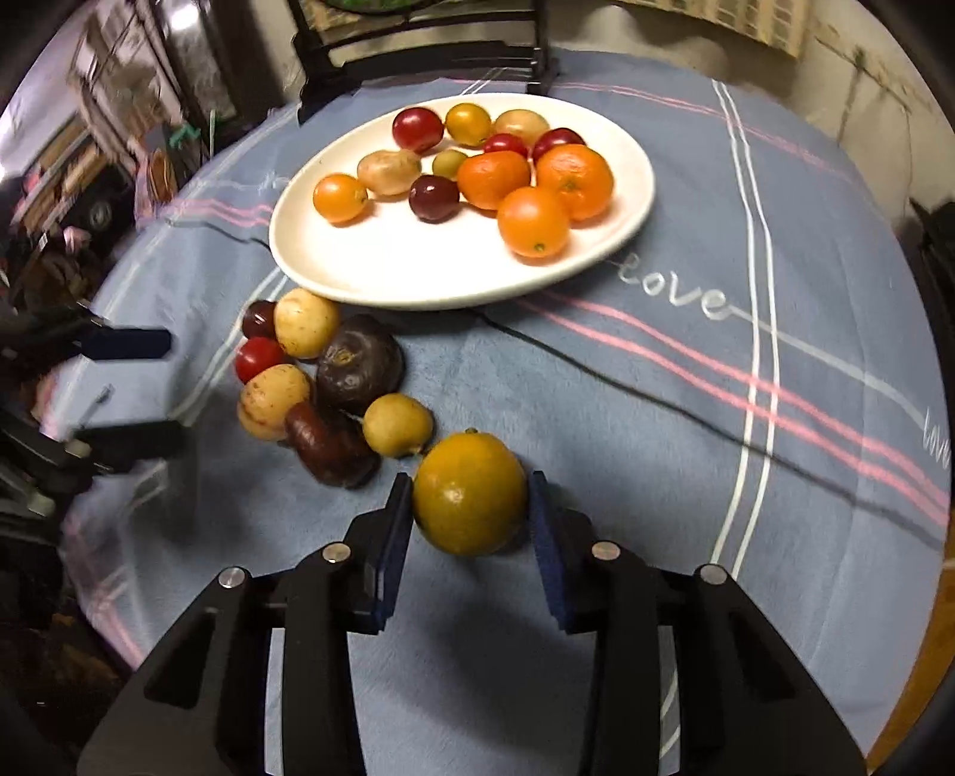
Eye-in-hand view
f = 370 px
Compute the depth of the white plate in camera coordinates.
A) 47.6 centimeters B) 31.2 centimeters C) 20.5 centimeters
C
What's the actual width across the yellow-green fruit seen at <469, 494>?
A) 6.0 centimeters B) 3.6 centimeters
B
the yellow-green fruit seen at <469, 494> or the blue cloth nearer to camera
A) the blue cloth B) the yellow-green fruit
B
